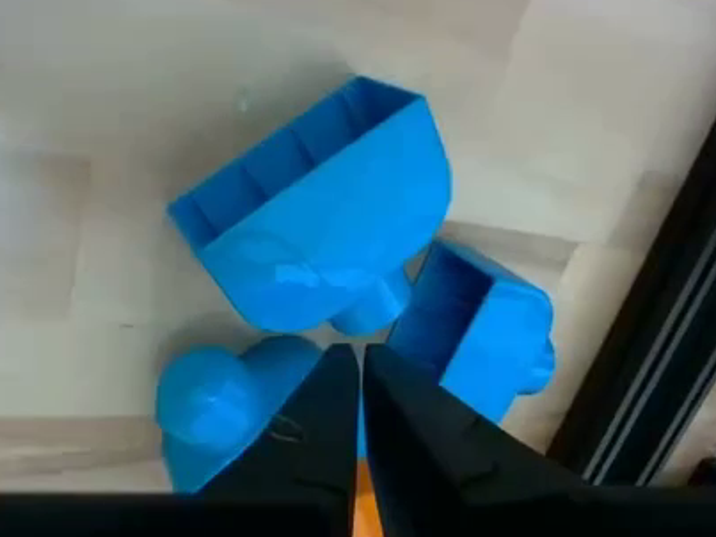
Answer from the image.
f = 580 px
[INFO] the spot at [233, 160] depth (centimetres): 14.9
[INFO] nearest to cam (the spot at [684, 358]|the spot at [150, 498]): spot at [150, 498]
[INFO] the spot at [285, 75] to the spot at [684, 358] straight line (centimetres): 23.8
